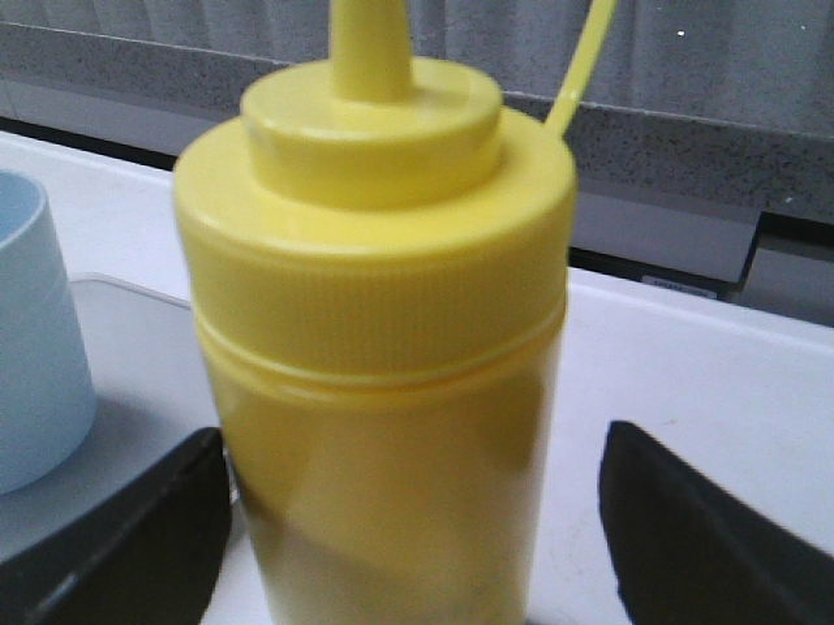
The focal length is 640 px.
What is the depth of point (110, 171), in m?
0.496
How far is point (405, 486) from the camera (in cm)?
9.7
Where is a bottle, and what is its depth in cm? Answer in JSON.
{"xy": [379, 300], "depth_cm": 7.8}
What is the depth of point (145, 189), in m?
0.471
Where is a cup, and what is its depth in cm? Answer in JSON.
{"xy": [33, 378], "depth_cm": 18.5}
